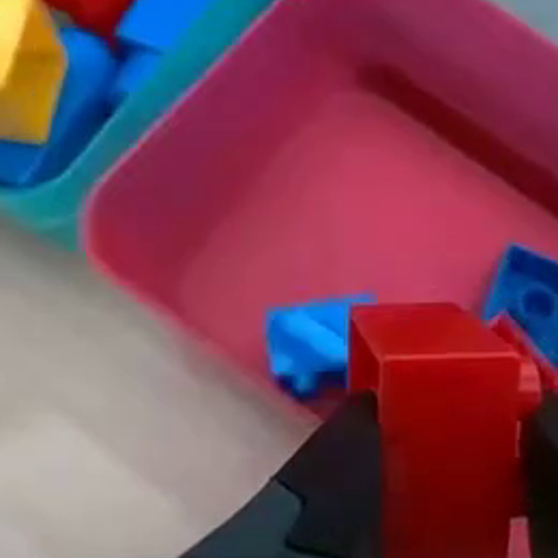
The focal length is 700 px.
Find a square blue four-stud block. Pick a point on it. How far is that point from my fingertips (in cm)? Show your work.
Where the fingertips would meet: at (449, 417), depth ≈ 10.9 cm
Square blue four-stud block: at (307, 327), depth ≈ 19.0 cm
Ahead = object depth − fingertip depth = 19.0 − 10.9 = 8.1 cm
Right of the fingertips ≈ -3.1 cm
Down from the fingertips ≈ -1.1 cm
Straight-line distance = √(ahead² + right² + down²) = √(8.1² + (-3.1)² + (-1.1)²) = 8.7 cm
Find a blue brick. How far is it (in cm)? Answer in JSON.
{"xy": [541, 292], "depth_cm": 21.7}
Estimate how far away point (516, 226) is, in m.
0.243
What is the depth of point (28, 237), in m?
0.229
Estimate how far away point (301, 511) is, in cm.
6.8
